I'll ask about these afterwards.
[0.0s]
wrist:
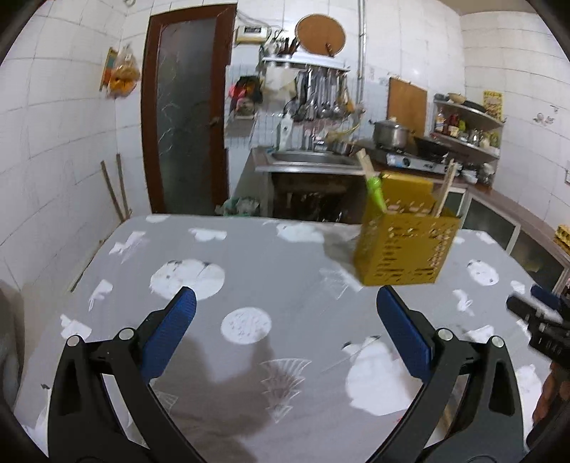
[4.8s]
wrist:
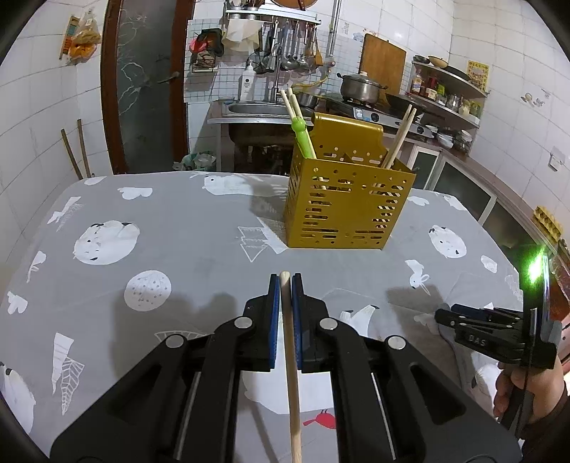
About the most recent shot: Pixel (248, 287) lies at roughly 23.6 centimeters from the camera.
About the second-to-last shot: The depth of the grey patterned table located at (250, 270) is 33.5 centimeters.
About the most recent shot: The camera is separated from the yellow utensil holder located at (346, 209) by 26.3 centimeters.
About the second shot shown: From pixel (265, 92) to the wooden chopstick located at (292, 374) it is 148.6 centimeters.
